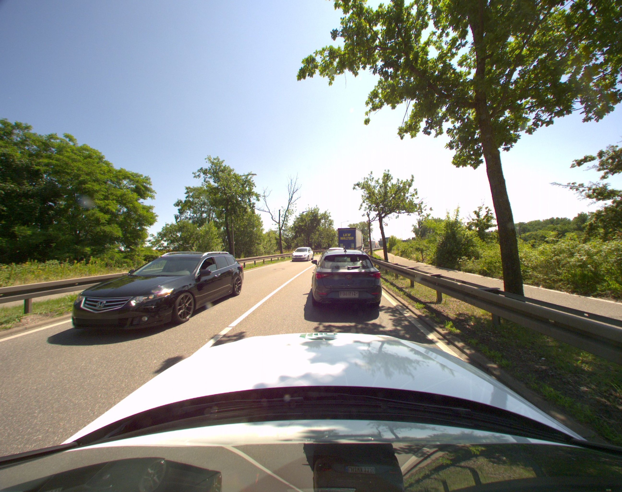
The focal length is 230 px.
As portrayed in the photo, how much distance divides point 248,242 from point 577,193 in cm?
2771

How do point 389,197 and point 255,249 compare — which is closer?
point 389,197

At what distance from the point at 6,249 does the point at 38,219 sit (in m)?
3.12

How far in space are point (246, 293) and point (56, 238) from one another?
17935 mm

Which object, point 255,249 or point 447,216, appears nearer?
point 447,216

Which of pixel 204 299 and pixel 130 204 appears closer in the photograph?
pixel 204 299

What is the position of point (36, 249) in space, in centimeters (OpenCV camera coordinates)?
(-2132, 40, 1780)

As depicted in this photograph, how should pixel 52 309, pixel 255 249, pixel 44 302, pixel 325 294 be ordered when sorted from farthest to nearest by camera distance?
pixel 255 249
pixel 44 302
pixel 52 309
pixel 325 294

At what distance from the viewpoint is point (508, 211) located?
4.28 meters

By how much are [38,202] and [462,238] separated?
2761cm

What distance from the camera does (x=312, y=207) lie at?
38912 millimetres

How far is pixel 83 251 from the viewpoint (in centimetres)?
1652

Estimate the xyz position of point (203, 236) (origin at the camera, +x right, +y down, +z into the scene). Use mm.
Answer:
(-12506, -955, 25926)

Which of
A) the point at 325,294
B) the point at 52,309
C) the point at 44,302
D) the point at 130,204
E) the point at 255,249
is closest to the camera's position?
the point at 325,294

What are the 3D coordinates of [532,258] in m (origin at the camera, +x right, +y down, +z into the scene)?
(6.91, 0.44, 7.39)

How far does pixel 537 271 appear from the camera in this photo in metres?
7.52

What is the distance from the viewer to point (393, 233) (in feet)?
117

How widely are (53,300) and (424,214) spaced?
17791 millimetres

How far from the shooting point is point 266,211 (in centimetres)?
2713

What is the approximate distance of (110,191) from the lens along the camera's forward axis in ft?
62.7

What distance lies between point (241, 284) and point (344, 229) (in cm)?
2586

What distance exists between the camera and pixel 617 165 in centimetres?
914

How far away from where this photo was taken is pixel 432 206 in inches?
578
